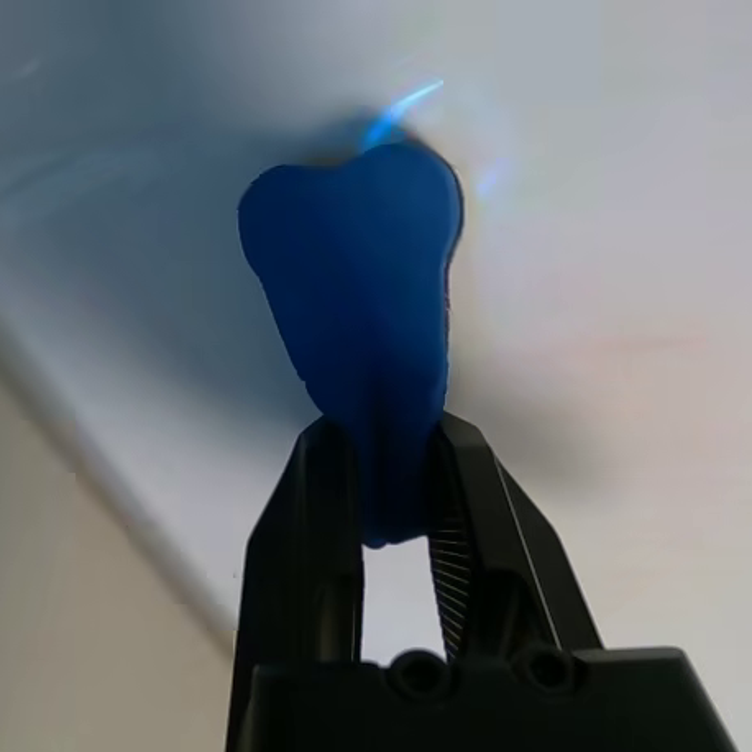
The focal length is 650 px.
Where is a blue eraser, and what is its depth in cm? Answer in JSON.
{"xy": [348, 245], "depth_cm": 11.2}
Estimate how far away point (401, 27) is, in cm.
11.2
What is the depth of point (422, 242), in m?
0.111
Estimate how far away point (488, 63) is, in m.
0.113
